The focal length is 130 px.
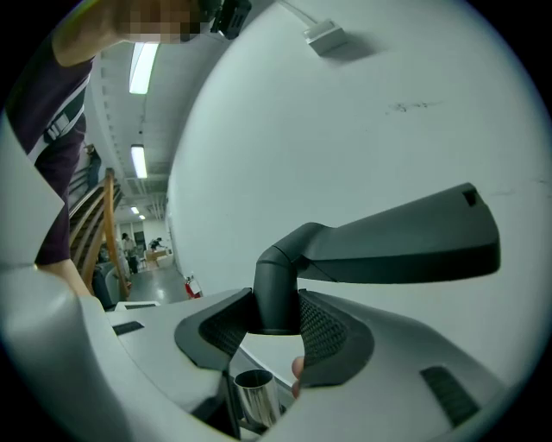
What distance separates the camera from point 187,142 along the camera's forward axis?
962mm

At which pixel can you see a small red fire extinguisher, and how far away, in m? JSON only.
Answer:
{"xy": [189, 285], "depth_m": 1.099}

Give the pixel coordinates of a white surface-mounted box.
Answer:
(326, 36)

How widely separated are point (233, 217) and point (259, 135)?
29.8 cm

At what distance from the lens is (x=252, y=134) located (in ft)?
1.16

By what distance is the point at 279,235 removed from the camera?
323 mm

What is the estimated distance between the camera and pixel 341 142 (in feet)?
0.65

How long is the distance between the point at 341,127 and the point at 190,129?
53.47 inches

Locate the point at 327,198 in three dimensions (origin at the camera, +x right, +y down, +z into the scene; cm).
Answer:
(9.6, -4.8, 23.1)

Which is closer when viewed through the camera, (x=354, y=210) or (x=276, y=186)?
(x=354, y=210)

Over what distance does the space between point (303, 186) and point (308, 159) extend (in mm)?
56

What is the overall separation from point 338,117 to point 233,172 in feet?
1.24

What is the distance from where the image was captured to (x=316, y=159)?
0.772 ft

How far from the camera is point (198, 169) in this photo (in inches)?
29.02

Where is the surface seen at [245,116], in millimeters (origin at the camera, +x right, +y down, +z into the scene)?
(-106, -373, 369)

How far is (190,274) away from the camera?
125.4cm

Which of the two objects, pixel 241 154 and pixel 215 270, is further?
pixel 215 270

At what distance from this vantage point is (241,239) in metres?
0.45

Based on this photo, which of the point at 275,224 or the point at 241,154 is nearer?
the point at 275,224
